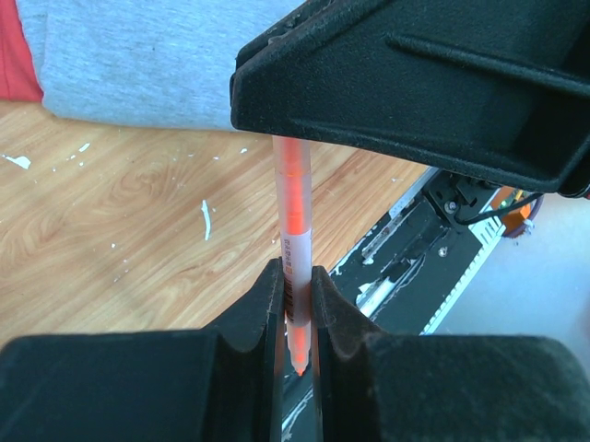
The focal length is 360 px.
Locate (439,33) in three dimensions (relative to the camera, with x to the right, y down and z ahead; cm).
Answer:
(2.9, -4.0, 7.4)

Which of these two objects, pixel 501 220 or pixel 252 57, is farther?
pixel 501 220

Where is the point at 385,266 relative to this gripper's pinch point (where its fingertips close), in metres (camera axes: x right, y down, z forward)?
(0.088, 0.025, 0.220)

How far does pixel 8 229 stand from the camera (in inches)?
9.77

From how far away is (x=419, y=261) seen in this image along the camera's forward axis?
1.258 feet

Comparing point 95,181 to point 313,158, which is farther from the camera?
point 313,158

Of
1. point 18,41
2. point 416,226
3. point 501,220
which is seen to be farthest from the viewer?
point 501,220

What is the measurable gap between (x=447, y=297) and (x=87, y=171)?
1.196ft

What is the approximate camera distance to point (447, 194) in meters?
0.41

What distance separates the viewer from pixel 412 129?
0.09m

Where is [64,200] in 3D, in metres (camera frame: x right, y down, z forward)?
(-0.175, -0.018, 0.264)

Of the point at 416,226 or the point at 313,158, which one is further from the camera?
the point at 416,226

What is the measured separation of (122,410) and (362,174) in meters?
0.36

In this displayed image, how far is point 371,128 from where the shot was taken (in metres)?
0.08

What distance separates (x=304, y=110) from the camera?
79 millimetres

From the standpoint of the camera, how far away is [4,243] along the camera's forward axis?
246 mm

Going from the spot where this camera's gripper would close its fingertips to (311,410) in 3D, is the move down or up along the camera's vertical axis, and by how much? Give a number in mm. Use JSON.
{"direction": "down", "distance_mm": 144}

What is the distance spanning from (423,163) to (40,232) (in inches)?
10.83

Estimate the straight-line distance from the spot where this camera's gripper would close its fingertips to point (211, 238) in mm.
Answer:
171

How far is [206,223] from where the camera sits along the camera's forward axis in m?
0.30

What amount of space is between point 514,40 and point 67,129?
29.7 cm

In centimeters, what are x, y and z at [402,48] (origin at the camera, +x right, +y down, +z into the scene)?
(2.1, -3.7, 7.5)

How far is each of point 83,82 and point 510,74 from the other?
272 mm

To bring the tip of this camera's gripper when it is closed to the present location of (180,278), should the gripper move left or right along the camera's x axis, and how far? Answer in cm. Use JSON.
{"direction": "left", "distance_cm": 9.6}

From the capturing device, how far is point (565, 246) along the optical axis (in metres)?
0.49

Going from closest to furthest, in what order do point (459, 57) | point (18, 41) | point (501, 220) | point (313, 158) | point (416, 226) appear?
point (459, 57) → point (18, 41) → point (313, 158) → point (416, 226) → point (501, 220)

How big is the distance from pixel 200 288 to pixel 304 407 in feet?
0.45
